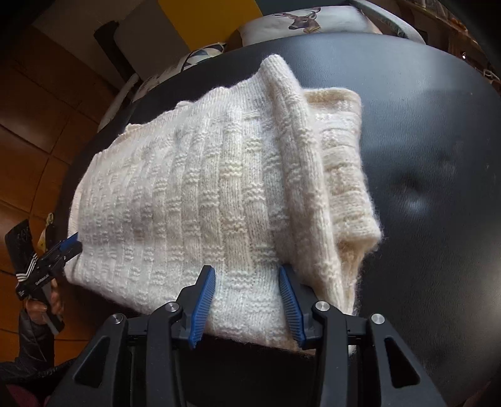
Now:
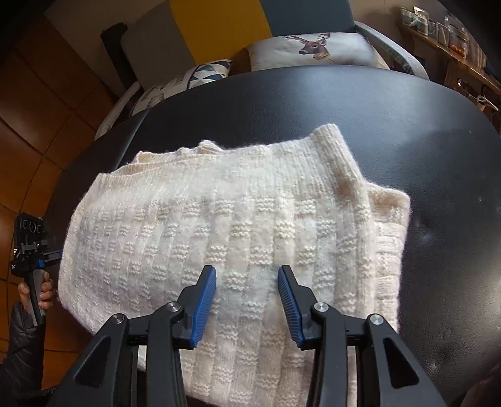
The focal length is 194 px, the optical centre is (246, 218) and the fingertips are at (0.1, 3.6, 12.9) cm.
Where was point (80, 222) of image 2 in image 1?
[80, 197]
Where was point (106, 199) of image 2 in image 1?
[101, 166]
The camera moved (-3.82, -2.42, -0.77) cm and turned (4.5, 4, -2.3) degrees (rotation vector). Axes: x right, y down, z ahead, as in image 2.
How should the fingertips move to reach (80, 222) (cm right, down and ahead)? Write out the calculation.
In image 1: (80, 197)
Lens distortion: too large to triangulate
Estimated depth ≈ 20.7 cm
Right of the camera ≈ -24.5 cm
Down from the camera ≈ 0.5 cm
From the fingertips = (right, down, depth) − fingertips = (-24.5, 0.5, 20.7) − (0.1, 3.6, 12.9) = (-24.6, -3.1, 7.8) cm
If I closed now, would that point be between the fingertips? no
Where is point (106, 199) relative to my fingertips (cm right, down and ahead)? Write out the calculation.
In image 1: (101, 166)
Lens distortion: too large to triangulate
Estimated depth ≈ 21.1 cm
Right of the camera ≈ -18.9 cm
Down from the camera ≈ -2.5 cm
From the fingertips = (right, down, depth) − fingertips = (-18.9, -2.5, 21.1) − (0.1, 3.6, 12.9) = (-19.0, -6.1, 8.2) cm
If I closed now, would that point be between the fingertips? no
